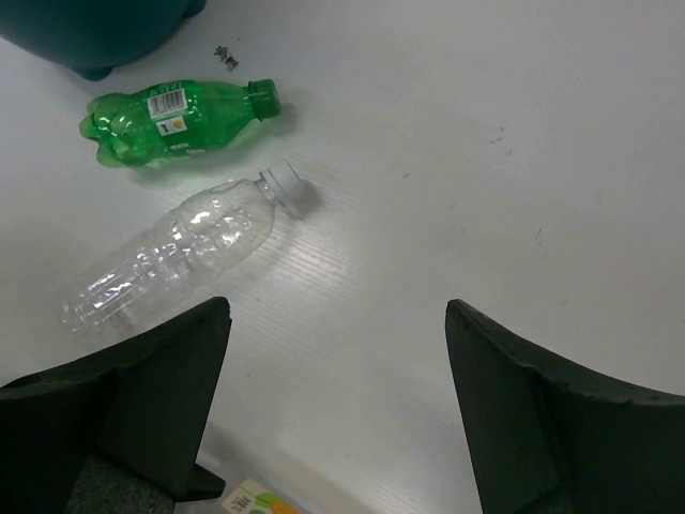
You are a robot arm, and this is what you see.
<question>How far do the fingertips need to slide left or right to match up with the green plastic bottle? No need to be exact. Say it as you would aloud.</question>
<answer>thirteen centimetres to the left</answer>
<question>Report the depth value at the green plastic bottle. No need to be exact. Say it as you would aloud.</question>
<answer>thirty-three centimetres</answer>
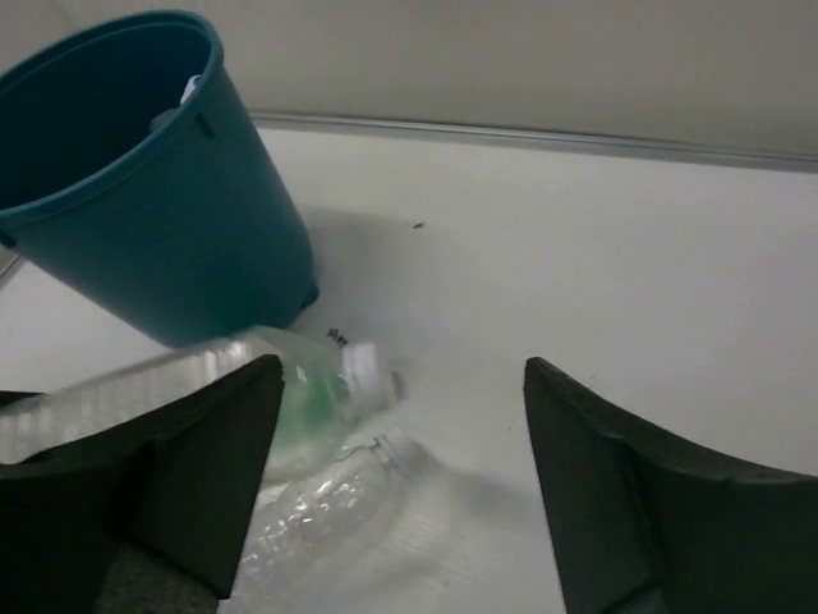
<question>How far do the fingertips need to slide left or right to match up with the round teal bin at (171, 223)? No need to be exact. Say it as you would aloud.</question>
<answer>eighteen centimetres to the left</answer>
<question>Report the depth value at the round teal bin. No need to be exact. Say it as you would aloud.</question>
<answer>thirty-seven centimetres</answer>
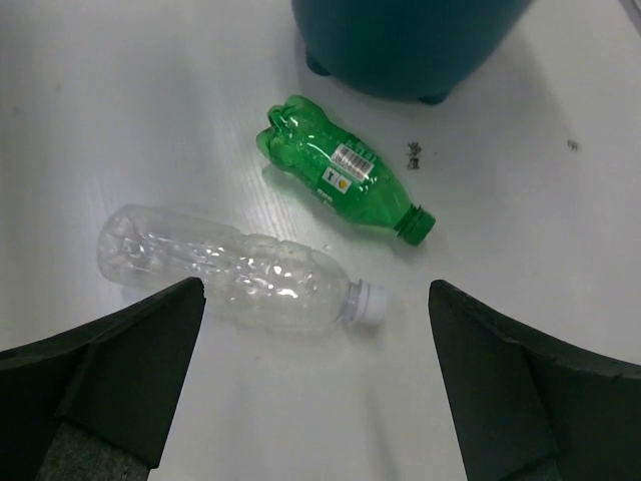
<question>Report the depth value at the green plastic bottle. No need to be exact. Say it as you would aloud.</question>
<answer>thirty centimetres</answer>
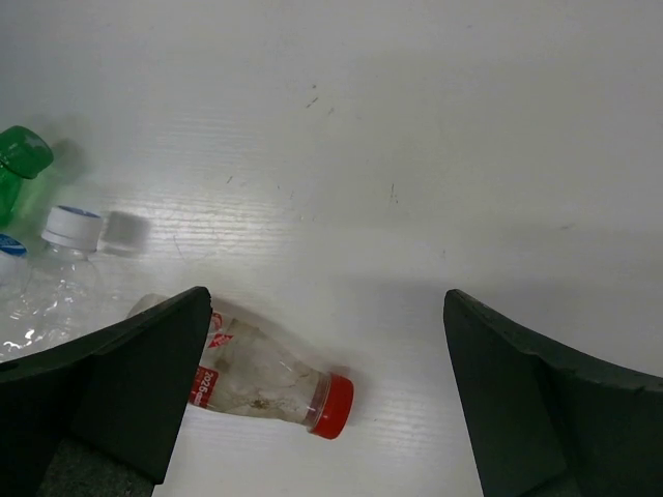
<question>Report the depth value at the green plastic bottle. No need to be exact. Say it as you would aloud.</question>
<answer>twenty-six centimetres</answer>
